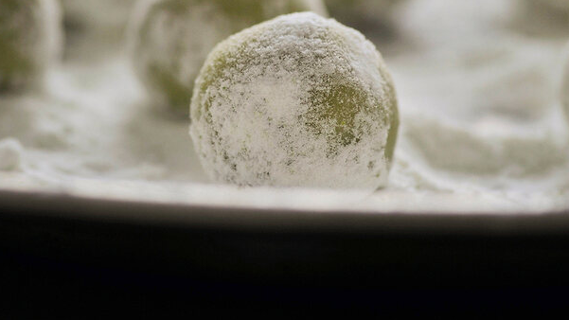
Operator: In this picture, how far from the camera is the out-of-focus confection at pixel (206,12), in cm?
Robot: Roughly 27.7 cm.
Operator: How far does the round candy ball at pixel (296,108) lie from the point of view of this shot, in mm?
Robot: About 244 mm from the camera.
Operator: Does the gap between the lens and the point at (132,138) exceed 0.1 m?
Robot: Yes
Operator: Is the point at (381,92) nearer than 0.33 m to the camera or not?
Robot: Yes
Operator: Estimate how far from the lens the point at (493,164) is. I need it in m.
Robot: It's roughly 0.270 m from the lens.
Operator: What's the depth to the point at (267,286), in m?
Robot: It's 0.217 m away.
